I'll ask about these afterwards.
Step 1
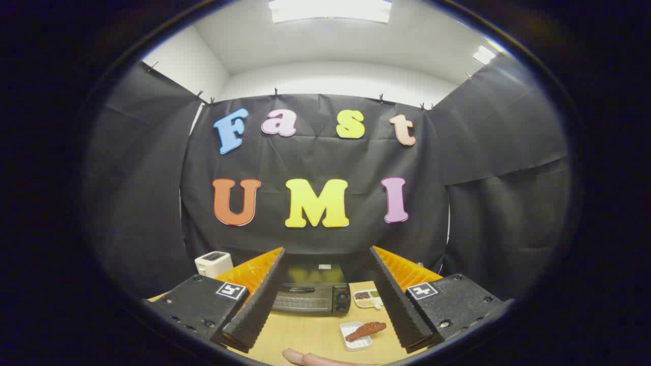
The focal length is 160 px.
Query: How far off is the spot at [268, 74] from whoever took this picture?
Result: Estimated at 126.7 centimeters.
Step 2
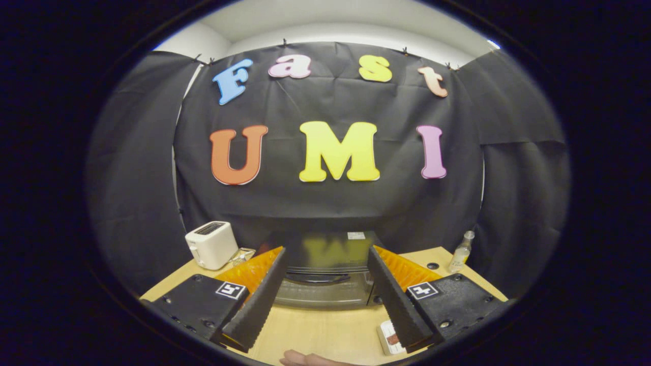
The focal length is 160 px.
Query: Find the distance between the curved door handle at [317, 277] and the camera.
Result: Somewhere near 26.9 centimeters.
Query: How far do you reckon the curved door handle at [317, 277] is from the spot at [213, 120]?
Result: Straight line: 91.0 centimeters.
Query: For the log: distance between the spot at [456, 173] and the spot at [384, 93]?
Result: 61.0 centimeters
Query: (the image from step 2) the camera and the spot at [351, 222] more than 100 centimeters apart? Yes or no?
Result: No
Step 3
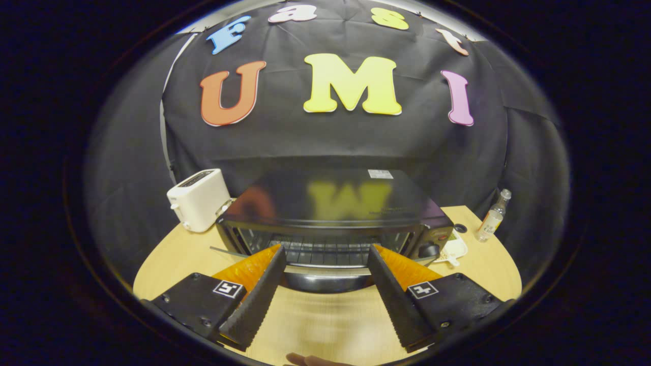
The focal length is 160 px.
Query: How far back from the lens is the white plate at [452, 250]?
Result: I'd say 29.7 centimeters.
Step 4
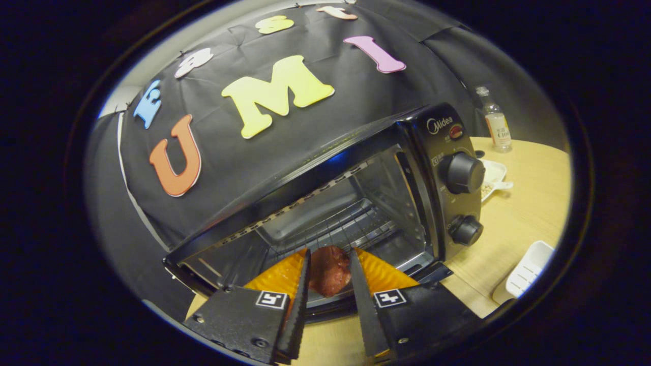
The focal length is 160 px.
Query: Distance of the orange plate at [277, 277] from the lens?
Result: I'd say 9.2 centimeters.
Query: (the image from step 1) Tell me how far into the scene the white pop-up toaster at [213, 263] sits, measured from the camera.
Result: Around 50.8 centimeters.
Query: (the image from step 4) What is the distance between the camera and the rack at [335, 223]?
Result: Around 28.8 centimeters.
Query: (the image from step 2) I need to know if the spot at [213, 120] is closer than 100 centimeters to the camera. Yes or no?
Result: Yes
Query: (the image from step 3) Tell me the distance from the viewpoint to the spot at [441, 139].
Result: Its depth is about 50.5 centimeters.
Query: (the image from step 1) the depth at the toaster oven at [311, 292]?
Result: Approximately 39.0 centimeters.
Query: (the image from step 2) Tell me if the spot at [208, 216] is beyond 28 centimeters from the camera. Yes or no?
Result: Yes
